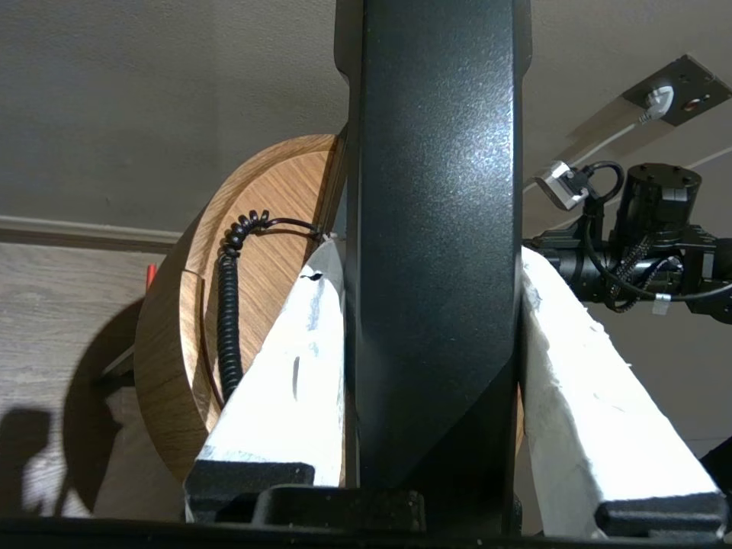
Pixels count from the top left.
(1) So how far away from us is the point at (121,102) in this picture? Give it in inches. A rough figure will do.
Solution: around 20 inches
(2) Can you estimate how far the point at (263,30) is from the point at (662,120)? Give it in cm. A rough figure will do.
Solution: around 62 centimeters
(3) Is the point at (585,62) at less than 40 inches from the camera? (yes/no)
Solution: yes
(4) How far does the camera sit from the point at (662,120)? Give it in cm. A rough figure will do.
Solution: around 74 centimeters
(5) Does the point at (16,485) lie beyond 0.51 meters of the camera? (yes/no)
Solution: yes
